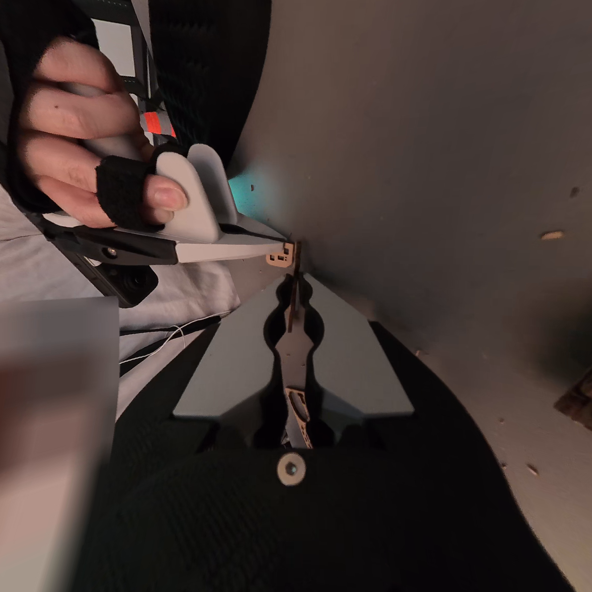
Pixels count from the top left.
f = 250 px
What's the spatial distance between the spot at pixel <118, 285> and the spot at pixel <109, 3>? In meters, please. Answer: Around 1.559m, point to point.
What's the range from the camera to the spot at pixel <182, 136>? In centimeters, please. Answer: It's 22.2cm away.
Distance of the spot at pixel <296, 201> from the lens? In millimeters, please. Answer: About 144mm from the camera.
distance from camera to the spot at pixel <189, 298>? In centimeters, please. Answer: Depth: 37.0cm.
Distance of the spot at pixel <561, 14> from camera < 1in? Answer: no
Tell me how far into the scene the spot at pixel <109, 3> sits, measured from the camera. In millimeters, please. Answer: Looks like 1017mm.
